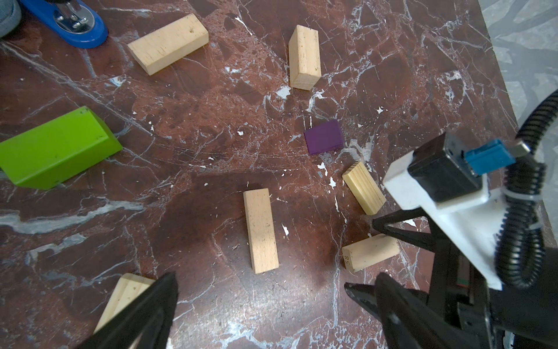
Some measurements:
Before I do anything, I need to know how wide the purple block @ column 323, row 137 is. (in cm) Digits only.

4.3

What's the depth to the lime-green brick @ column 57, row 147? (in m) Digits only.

0.142

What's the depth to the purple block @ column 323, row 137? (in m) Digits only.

0.237

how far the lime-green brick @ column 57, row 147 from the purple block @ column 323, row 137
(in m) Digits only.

0.237

